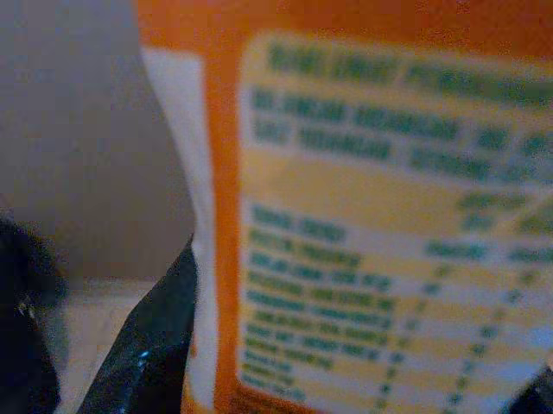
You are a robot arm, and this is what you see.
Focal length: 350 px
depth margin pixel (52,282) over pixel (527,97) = 80cm
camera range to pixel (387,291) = 5cm
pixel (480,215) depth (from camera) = 5cm
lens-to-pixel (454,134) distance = 5cm
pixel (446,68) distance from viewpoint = 4cm
